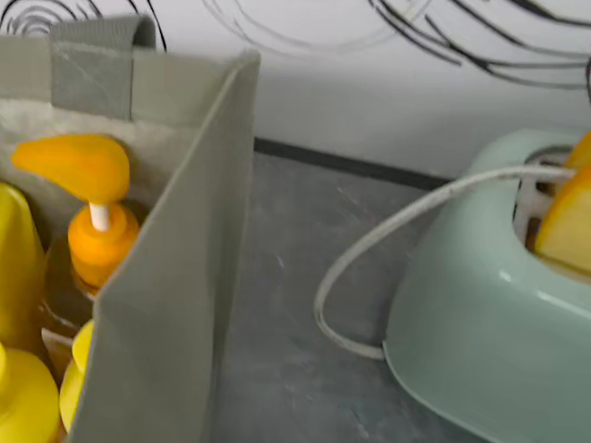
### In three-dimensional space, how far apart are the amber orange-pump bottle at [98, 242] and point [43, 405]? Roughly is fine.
My estimate is 7 cm.

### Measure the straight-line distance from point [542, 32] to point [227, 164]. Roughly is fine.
Around 38 cm.

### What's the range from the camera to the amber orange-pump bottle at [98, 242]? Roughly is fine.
Roughly 25 cm from the viewpoint.

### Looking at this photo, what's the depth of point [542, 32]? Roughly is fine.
I'd estimate 52 cm.

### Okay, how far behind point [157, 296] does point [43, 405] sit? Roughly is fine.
Approximately 3 cm.

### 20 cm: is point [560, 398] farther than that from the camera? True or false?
true

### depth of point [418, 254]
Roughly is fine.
I'd estimate 45 cm.

